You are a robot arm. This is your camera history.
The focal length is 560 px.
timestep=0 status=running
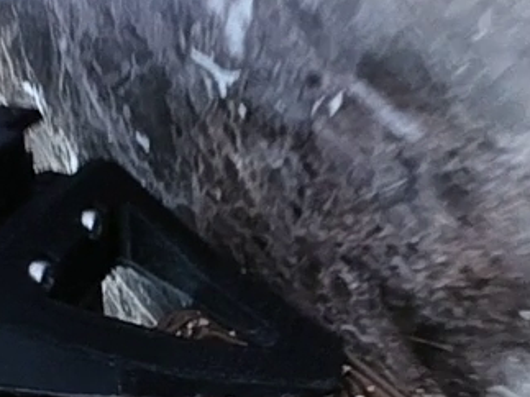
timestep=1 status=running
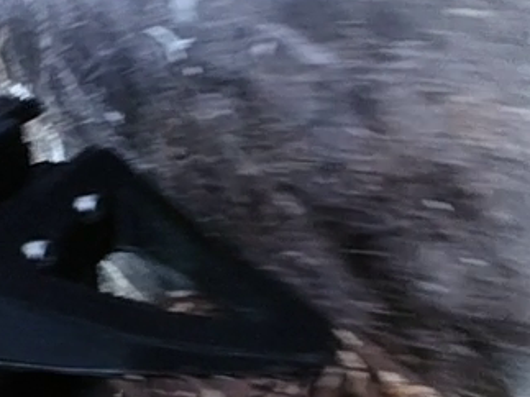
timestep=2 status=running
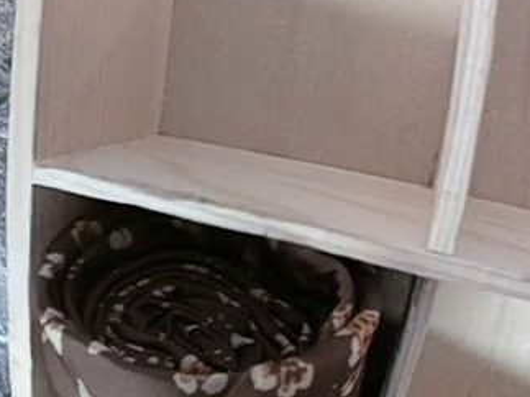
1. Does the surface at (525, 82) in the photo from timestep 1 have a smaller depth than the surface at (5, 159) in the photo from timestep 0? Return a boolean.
true
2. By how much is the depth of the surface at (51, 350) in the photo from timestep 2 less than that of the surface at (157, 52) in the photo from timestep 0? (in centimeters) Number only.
6.0
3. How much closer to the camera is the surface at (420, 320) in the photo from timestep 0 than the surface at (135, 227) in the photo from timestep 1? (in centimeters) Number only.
4.3
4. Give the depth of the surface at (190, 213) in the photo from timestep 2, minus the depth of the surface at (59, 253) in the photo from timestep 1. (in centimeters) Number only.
-3.3
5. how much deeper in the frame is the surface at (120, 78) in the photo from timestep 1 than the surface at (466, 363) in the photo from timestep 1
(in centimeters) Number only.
7.3
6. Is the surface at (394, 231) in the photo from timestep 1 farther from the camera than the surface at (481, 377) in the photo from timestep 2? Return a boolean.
false
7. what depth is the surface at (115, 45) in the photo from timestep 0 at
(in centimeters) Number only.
16.4
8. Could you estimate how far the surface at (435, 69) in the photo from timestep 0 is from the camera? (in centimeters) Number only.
8.6
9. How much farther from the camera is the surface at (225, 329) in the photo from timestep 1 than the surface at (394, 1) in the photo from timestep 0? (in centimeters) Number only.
2.8
